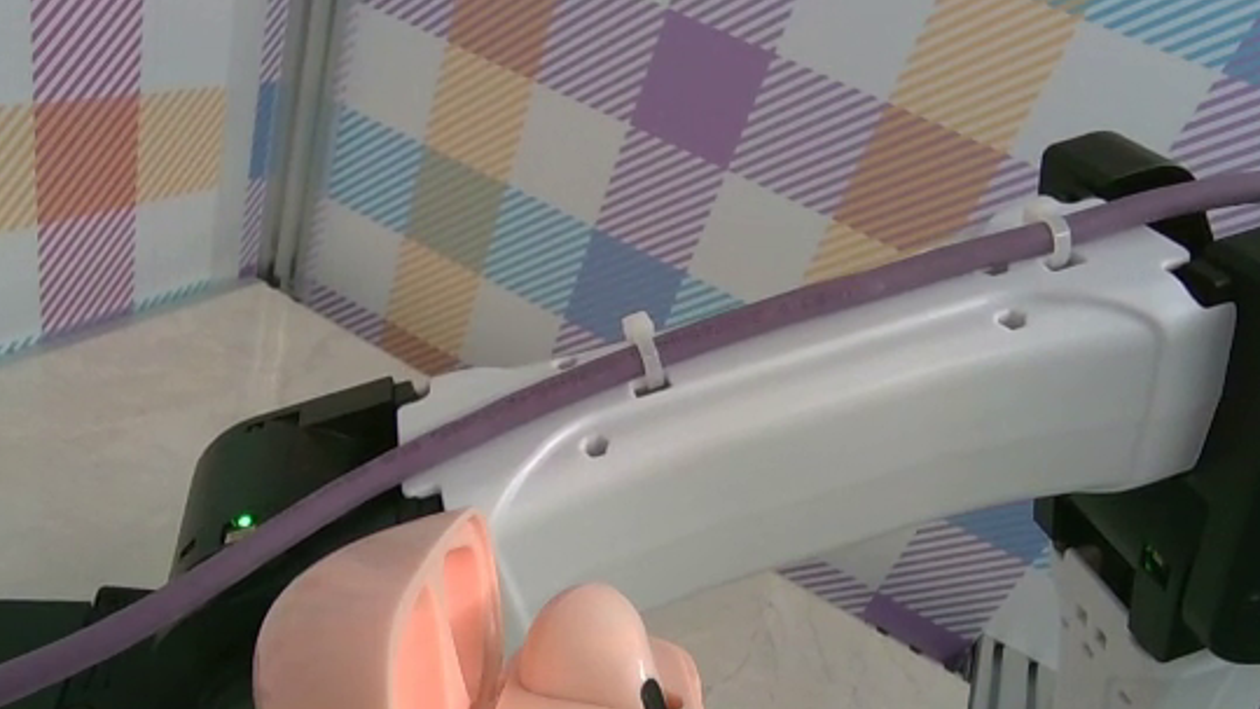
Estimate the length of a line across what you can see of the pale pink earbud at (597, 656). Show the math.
Real size ≈ 1.2 cm
Edge pixels: (588, 702), (611, 587)
Size in the image = √((611 - 588)² + (702 - 587)²) = 117 px
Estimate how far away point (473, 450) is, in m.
0.20
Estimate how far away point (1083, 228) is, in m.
0.20
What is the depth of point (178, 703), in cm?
19.8
